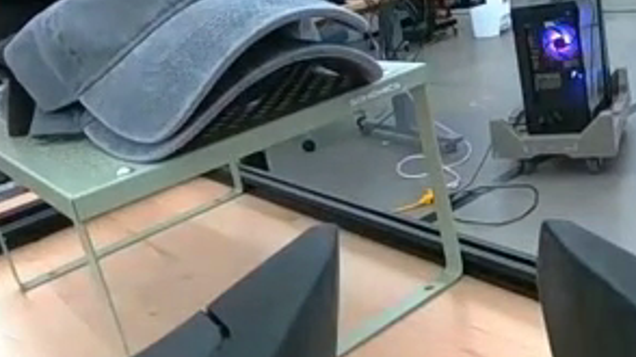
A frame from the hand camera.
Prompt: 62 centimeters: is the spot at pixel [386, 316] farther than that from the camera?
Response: Nope.

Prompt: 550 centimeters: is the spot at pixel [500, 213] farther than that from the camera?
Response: Nope.

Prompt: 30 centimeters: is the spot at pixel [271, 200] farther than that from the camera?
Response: Yep.

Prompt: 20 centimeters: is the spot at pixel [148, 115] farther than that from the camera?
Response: Yep.

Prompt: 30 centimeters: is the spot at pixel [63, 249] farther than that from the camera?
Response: Yep.

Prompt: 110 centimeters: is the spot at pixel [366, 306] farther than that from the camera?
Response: Nope.

